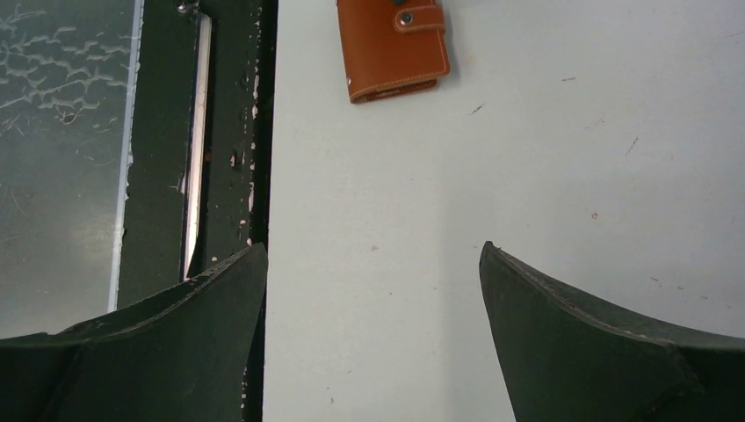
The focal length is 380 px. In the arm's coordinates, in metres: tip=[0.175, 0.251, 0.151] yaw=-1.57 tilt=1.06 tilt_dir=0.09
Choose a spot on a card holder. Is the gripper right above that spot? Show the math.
Card holder: pixel (394, 52)
Going straight down, the gripper lands at: (402, 262)
Error right in the picture: about -0.002 m
Error up in the picture: about 0.159 m
Picture right, in the arm's axes = (cos(yaw), sin(yaw)) = (cos(-1.57), sin(-1.57)) = (0.001, -1.000)
Picture up, in the arm's axes = (-sin(yaw), cos(yaw)) = (1.000, 0.001)
Move = error right * picture right + error up * picture up = -0.002 * (0.001, -1.000) + 0.159 * (1.000, 0.001) = (0.159, 0.002) m
Goal = tip + move = (0.175, 0.251) + (0.159, 0.002) = (0.334, 0.253) m
Length of the move = sqrt(0.159^2 + 0.002^2) = 0.159 m
Lined up (within 0.02 m)? 0.159 >= 0.02, so no
